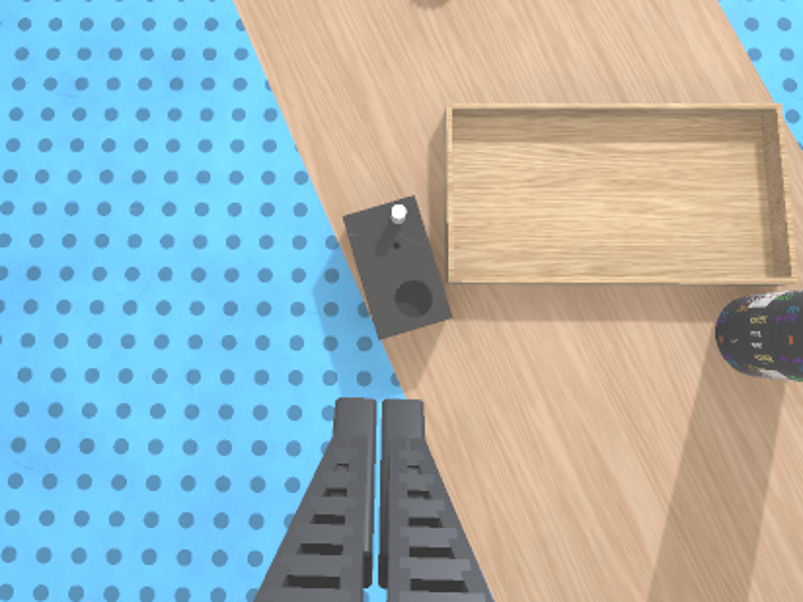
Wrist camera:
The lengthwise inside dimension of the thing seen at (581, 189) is 0.21 meters.
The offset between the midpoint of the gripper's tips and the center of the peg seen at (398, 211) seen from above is 0.09 meters.
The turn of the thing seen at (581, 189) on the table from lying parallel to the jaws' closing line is 1°.
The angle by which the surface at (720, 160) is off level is 0°.
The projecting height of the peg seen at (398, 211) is 0.02 meters.
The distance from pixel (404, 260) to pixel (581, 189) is 0.14 meters.
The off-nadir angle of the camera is 3°.
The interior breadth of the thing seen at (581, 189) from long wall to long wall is 0.11 meters.
